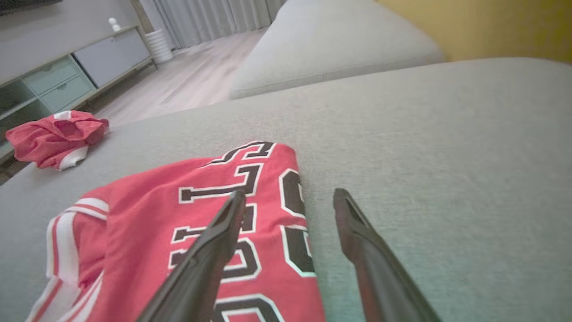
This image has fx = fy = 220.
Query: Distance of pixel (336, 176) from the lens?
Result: 20.0 cm
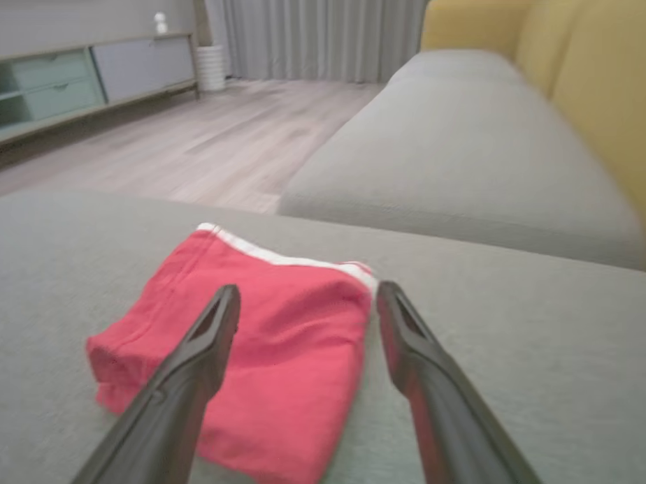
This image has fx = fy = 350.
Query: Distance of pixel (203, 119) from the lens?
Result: 236.4 cm
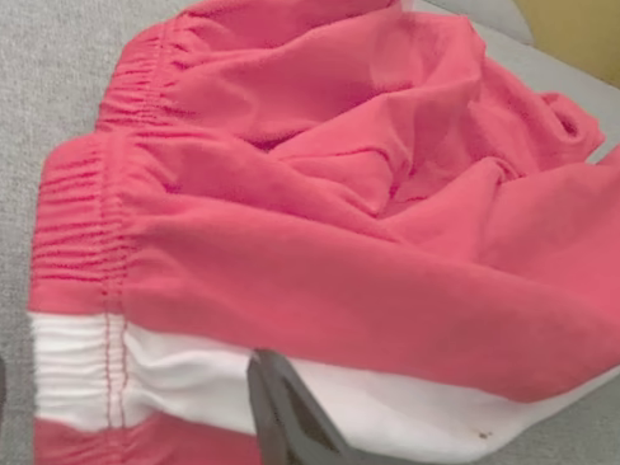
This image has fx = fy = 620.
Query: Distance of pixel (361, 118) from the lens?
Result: 21.2 cm
